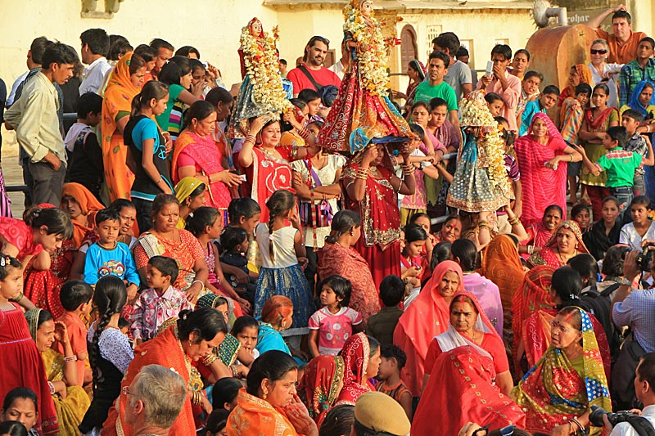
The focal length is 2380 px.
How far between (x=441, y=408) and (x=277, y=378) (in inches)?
61.5

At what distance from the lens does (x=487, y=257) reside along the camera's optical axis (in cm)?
1887

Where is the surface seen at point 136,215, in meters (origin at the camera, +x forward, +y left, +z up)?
(18.55, 1.49, 0.02)

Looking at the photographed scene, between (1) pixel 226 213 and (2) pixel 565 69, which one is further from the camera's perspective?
(2) pixel 565 69

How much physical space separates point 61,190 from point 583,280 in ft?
15.2

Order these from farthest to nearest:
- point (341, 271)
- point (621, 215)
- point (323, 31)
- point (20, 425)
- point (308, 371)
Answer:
point (323, 31), point (621, 215), point (341, 271), point (308, 371), point (20, 425)

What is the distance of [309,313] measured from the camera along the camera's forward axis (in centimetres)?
1758

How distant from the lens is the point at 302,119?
21422mm

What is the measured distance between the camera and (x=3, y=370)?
13.1 m

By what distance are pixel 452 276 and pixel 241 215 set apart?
8.61 feet

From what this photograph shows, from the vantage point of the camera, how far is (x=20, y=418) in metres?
12.5

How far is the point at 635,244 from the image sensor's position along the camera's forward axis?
21766 millimetres

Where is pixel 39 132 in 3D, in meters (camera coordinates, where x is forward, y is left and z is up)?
(19.03, 2.30, 0.69)

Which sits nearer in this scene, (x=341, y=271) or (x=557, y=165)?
(x=341, y=271)

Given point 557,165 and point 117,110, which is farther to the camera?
point 557,165

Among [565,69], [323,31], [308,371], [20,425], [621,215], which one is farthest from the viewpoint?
[323,31]

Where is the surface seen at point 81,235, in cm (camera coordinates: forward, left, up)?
(1745, 180, -13)

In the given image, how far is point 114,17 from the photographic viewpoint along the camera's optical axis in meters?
40.8

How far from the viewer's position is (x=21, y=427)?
11687mm

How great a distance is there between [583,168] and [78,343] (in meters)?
12.0

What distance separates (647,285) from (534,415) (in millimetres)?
3016

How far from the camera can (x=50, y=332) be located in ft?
45.4

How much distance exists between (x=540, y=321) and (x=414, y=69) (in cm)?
1137
